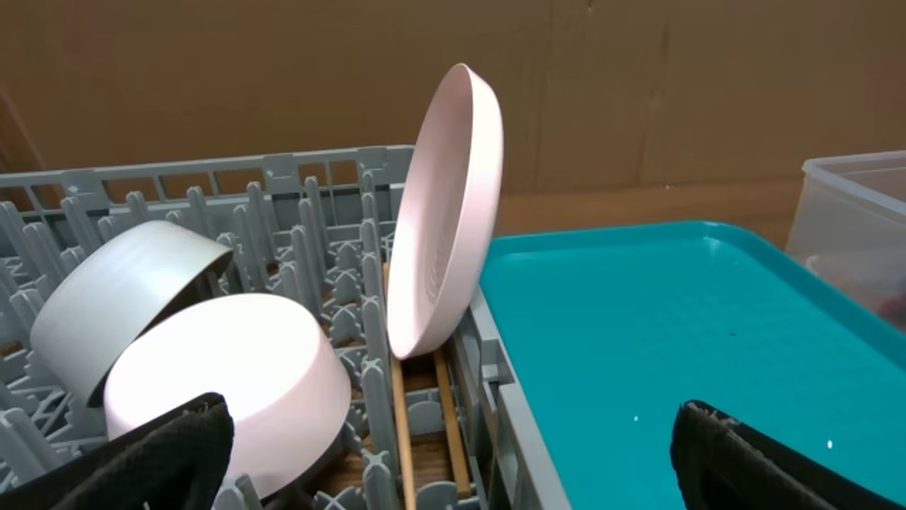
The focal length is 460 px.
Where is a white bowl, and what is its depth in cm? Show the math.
Pixel: (241, 347)
Edge pixels: (133, 343), (342, 424)
Size in pixels = sqrt((342 - 133)^2 + (424 - 343)^2) = 224 px
Actual size: about 11.0 cm
Distance from the camera = focal length * actual size / size in pixels = 460 * 11.0 / 224 = 22.6 cm
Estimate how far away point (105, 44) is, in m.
0.488
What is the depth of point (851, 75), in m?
0.581
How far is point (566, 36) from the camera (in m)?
0.524
